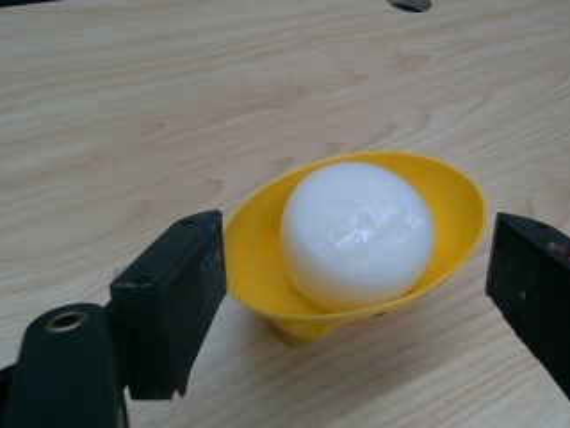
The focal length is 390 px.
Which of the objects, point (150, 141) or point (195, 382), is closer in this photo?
point (195, 382)

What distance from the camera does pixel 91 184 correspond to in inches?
9.51

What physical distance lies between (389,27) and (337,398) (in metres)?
0.325

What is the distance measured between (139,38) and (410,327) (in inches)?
11.86

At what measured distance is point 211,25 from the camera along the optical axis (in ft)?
1.117

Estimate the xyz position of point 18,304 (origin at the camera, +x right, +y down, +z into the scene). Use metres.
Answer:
(-0.129, 0.044, 0.199)

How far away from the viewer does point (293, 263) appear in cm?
15.9

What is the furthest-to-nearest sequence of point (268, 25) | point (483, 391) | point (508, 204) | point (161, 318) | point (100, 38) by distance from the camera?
point (268, 25) > point (100, 38) > point (508, 204) > point (483, 391) > point (161, 318)

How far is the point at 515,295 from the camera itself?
0.083 meters

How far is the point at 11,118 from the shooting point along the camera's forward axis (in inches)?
10.57

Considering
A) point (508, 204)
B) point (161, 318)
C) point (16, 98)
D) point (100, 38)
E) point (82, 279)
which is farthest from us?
point (100, 38)

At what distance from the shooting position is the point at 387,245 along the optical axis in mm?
150

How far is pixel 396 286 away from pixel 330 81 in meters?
0.208

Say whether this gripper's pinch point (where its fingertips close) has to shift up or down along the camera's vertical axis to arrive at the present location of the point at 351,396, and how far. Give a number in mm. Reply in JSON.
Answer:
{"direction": "down", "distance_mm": 78}

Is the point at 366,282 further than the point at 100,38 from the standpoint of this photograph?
No

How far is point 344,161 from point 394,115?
0.415ft

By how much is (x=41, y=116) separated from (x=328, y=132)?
19.2 cm

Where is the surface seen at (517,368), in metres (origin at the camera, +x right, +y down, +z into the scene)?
(0.118, 0.078, 0.186)

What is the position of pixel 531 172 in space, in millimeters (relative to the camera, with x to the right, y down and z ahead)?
(176, -30, 261)

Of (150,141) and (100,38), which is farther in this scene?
(100,38)

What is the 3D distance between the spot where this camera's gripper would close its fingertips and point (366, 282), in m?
0.041

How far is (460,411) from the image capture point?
0.175 meters

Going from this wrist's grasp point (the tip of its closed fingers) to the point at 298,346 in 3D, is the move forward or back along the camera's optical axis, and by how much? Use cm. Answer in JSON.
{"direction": "forward", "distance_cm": 7.8}

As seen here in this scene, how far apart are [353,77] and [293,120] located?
0.073 metres

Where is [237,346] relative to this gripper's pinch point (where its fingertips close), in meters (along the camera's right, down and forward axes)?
(-0.042, 0.057, 0.078)

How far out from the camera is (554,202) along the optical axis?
24.6 centimetres

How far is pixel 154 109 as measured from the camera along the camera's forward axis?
27.9 centimetres
